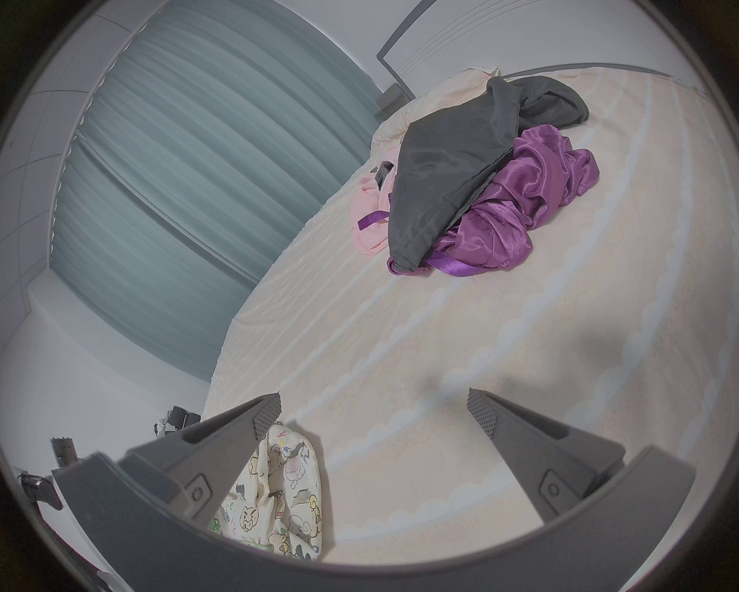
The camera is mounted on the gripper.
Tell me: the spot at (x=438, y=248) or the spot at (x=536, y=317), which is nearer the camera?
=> The spot at (x=536, y=317).
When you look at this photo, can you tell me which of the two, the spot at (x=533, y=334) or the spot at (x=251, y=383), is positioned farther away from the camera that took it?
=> The spot at (x=251, y=383).
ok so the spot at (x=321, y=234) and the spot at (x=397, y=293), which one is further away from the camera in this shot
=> The spot at (x=321, y=234).
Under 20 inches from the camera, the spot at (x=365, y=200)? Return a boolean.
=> True
